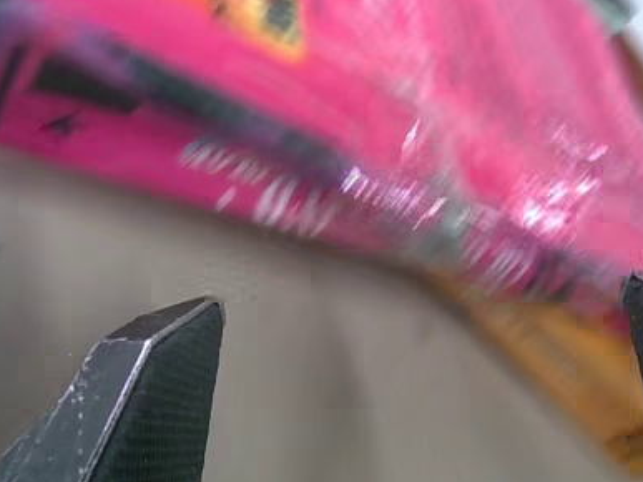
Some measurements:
> distance camera the point at x=502, y=328
[1] 231 millimeters
[2] 626 millimeters
[3] 380 millimeters
[4] 1032 millimeters
[1]
> How much farther than the point at x=82, y=408 is the point at x=62, y=233 from the camera?
[1] 118 millimeters
[2] 67 millimeters
[3] 39 millimeters
[2]
> Find which of the point at x=389, y=477 and the point at x=597, y=358 lies farther from the camera.
[1] the point at x=389, y=477
[2] the point at x=597, y=358
[2]
> Estimate depth: the point at x=589, y=77.
[1] 191 millimeters
[2] 273 millimeters
[2]
> How far do you reckon the point at x=589, y=77 is from the point at x=597, y=358?
[1] 120 millimeters
[2] 84 millimeters
[1]
> Calculate the distance from the point at x=165, y=442 to the point at x=389, y=477.
[1] 196 millimeters
[2] 101 millimeters
[3] 380 millimeters
[4] 735 millimeters
[2]
